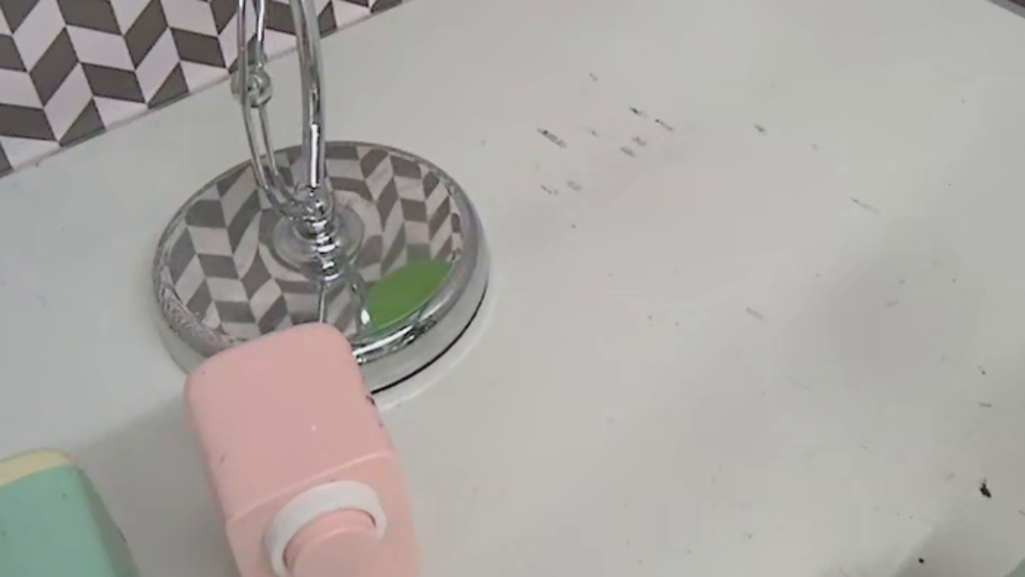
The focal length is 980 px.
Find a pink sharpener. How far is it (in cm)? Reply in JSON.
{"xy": [279, 405], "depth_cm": 31.0}
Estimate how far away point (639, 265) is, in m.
0.466
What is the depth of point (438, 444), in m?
0.393
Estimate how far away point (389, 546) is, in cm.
33.1
